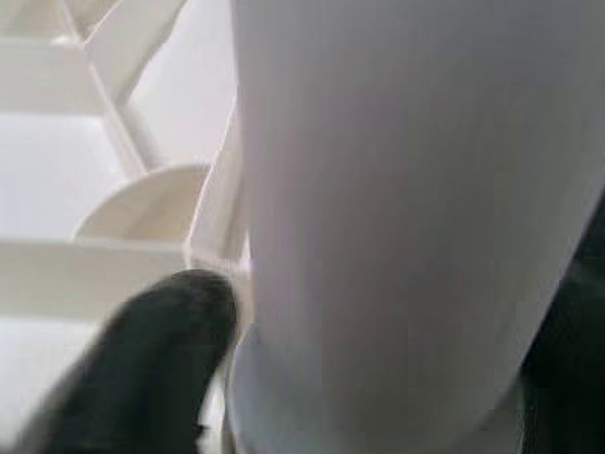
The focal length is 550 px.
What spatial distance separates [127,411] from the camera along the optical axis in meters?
0.061

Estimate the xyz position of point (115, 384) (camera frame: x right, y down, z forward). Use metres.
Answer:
(-0.021, 0.018, 0.063)

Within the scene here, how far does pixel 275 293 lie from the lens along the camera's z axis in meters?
0.063

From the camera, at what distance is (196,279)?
0.286ft

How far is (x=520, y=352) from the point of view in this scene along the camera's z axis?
0.065 m

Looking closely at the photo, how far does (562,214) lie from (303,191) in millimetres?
25

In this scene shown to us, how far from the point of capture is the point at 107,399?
61 millimetres

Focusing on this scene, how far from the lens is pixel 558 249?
5.4cm

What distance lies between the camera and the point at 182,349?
0.072 meters

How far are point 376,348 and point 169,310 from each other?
3.2 cm

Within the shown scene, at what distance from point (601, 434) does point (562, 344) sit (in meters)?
0.012

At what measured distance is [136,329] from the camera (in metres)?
0.071

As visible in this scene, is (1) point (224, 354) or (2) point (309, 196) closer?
(2) point (309, 196)

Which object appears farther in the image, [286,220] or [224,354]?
[224,354]

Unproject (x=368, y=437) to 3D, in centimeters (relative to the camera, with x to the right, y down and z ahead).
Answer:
(0.8, 2.6, 6.7)

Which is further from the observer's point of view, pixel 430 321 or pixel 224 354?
pixel 224 354

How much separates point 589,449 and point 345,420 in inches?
1.20

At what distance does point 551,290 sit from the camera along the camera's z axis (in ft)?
0.193

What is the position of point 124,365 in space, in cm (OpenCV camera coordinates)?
(-2.1, 1.7, 6.5)

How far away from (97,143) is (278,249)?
191mm

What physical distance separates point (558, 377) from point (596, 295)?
0.012 meters
